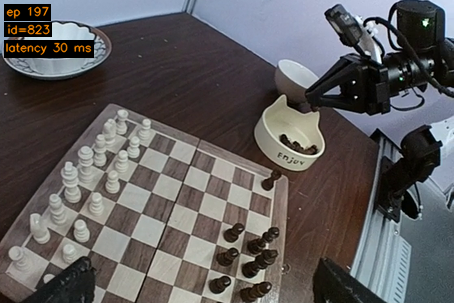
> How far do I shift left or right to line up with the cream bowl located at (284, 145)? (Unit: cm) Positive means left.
-13.5
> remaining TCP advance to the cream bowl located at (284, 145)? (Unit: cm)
34.2
